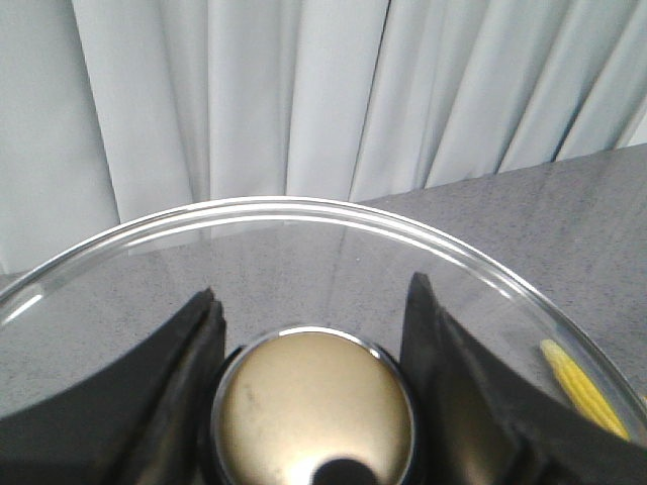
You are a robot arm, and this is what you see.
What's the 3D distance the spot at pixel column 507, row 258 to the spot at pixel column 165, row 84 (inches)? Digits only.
17.3

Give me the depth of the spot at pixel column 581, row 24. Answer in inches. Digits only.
24.9

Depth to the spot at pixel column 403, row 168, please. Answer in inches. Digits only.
26.5

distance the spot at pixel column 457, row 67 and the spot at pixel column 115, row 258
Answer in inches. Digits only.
20.5

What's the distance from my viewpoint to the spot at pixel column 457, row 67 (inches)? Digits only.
23.8

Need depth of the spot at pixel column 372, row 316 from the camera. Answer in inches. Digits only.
20.5

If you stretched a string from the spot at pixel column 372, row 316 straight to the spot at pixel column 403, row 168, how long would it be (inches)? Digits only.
9.4

